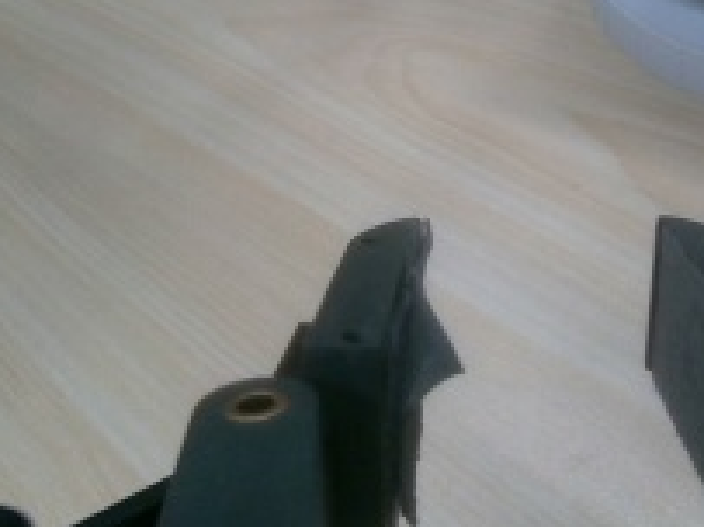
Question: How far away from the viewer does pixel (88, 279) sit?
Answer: about 24.1 cm

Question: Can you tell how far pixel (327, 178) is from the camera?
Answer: about 23.5 cm

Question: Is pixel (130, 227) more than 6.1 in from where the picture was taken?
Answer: yes

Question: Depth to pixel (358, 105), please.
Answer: about 25.2 cm

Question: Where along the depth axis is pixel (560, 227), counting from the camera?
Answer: about 19.4 cm

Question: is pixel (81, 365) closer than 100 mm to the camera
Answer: no

